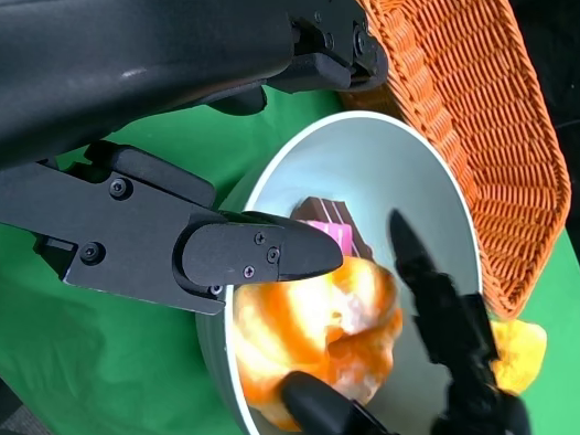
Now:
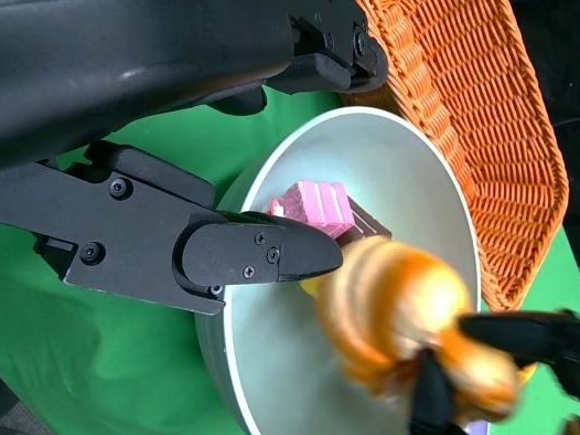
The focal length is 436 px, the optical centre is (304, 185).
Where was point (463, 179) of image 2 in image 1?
[465, 182]
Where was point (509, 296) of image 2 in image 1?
[512, 299]
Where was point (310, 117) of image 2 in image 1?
[312, 120]
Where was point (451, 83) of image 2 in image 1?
[453, 86]
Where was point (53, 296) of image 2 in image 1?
[58, 300]
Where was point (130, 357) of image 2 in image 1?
[134, 360]
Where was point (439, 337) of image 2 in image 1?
moved
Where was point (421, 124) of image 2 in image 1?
[423, 127]
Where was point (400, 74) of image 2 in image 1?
[402, 78]
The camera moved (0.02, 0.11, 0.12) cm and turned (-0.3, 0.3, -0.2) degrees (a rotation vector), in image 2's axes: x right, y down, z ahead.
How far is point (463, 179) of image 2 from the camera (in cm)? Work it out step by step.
Same point in image 1: (465, 182)
Lens distortion: small
Without the rotation = (465, 182) rotated by (0.3, -0.3, 0.2) degrees = (462, 180)
Parallax in x = 462 − 463 = -1 px, too small to triangulate
Depth ≈ 44.7 cm
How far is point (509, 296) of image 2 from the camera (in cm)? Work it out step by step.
Same point in image 1: (512, 299)
Lens distortion: small
Without the rotation = (512, 299) rotated by (0.3, -0.3, 0.2) degrees = (509, 297)
Parallax in y = 297 − 296 = 1 px, too small to triangulate
Depth ≈ 34.8 cm
